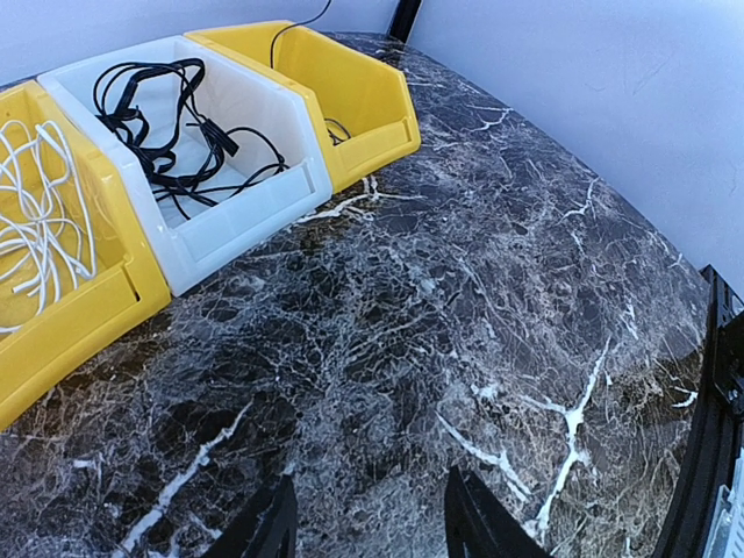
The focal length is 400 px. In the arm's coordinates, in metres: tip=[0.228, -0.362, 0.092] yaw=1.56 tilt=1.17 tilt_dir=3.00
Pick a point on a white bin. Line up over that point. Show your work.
White bin: at (192, 249)
Where the gripper would land: (317, 525)
Offset right in the image ≈ -0.075 m
Offset up in the image ≈ 0.109 m
Image right, in the arm's axes = (cos(yaw), sin(yaw)) = (cos(1.56), sin(1.56)) = (0.011, 1.000)
Image up, in the arm's axes = (-sin(yaw), cos(yaw)) = (-1.000, 0.011)
Move = offset right × image right + offset up × image up = -0.075 × (0.011, 1.000) + 0.109 × (-1.000, 0.011) = (-0.110, -0.074) m
Goal = tip + move = (0.228, -0.362) + (-0.110, -0.074) = (0.118, -0.436) m
Length of the move = √((-0.110)² + (-0.074)²) = 0.133 m
Already lined up (within 0.02 m)? 0.133 ≥ 0.02, so no
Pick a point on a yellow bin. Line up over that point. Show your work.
Yellow bin: at (347, 87)
Where the gripper would land: (317, 525)
Offset right in the image ≈ -0.007 m, after correcting for the viewing angle (in raw pixels, the point is right of the landing spot)
Offset up in the image ≈ 0.322 m
Image right, in the arm's axes = (cos(yaw), sin(yaw)) = (cos(1.56), sin(1.56)) = (0.011, 1.000)
Image up, in the arm's axes = (-sin(yaw), cos(yaw)) = (-1.000, 0.011)
Move = offset right × image right + offset up × image up = -0.007 × (0.011, 1.000) + 0.322 × (-1.000, 0.011) = (-0.322, -0.003) m
Goal = tip + move = (0.228, -0.362) + (-0.322, -0.003) = (-0.094, -0.365) m
Length of the move = √((-0.322)² + (-0.003)²) = 0.322 m
Already lined up (within 0.02 m)? 0.322 ≥ 0.02, so no
